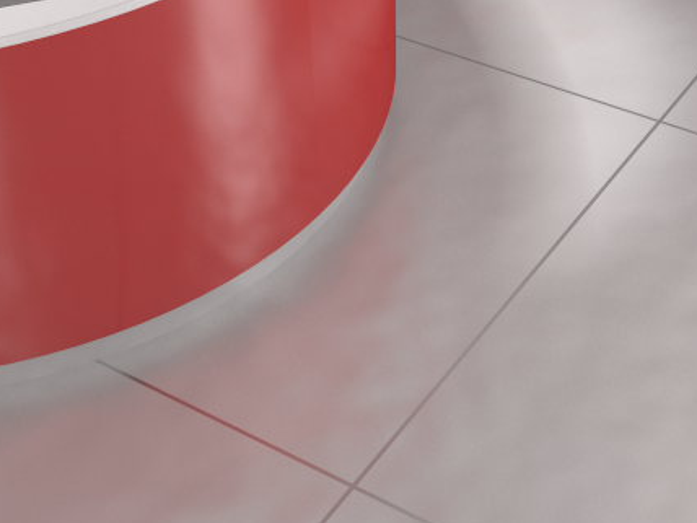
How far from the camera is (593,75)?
4.05 meters

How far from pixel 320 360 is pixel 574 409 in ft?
1.86

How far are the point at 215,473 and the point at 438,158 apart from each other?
1.18m

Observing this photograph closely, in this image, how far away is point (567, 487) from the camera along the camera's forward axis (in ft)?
9.59

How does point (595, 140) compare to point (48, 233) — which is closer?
point (48, 233)

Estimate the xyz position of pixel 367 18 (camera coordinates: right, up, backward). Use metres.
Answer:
(0.04, 0.57, -3.39)

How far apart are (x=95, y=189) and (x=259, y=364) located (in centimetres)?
57

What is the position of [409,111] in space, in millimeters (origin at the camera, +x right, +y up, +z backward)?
(167, 410, -3940)

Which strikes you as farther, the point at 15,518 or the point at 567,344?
the point at 567,344

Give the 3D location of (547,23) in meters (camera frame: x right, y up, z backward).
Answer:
(0.59, 0.70, -4.26)

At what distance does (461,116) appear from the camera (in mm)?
3915

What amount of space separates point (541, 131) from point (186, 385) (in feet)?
4.16

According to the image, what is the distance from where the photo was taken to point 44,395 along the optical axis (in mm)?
3158

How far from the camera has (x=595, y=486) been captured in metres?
2.92

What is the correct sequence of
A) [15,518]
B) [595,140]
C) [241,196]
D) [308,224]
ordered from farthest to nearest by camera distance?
[595,140], [308,224], [241,196], [15,518]

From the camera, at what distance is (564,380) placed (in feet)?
10.3

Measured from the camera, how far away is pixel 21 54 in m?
2.65

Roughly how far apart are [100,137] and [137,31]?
23cm

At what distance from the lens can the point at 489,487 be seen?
2928mm

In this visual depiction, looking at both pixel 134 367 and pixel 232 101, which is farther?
pixel 134 367

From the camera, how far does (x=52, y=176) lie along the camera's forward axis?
2.84 meters

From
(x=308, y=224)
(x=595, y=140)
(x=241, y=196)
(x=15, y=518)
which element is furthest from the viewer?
(x=595, y=140)

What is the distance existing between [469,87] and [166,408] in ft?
4.63
